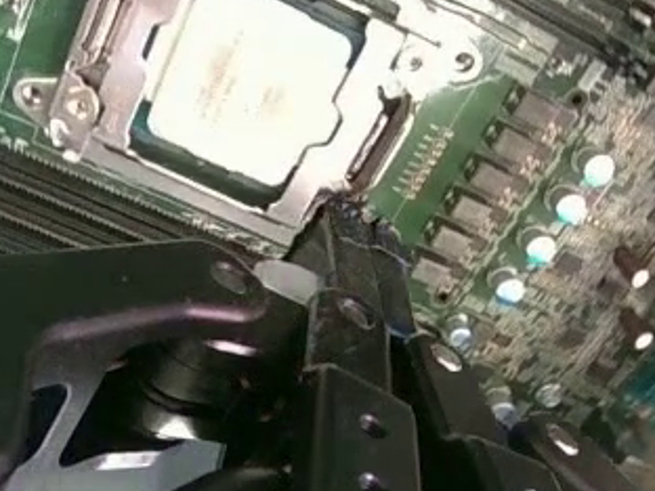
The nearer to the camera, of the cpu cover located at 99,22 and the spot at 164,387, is the spot at 164,387.
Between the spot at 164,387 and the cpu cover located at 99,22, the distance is 12.0 centimetres.
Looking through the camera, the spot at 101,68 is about 20.5 centimetres away.
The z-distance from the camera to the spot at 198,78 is 20.3 centimetres.
